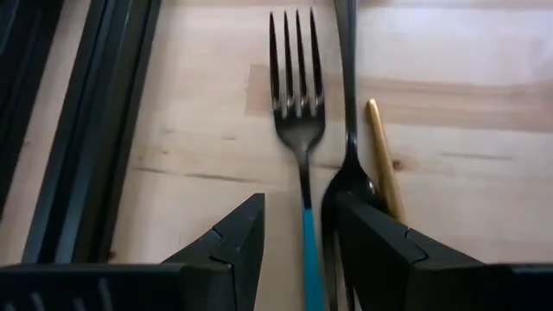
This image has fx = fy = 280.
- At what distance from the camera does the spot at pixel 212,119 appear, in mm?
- Approx. 122mm.
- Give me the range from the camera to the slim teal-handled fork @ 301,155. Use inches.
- Approx. 4.5in.
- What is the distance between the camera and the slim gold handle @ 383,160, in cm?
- Approx. 11.1cm.
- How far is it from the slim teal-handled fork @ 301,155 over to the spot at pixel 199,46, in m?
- Approx. 0.071m.
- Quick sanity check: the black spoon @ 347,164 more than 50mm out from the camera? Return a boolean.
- True
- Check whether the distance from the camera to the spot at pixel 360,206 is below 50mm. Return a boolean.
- False
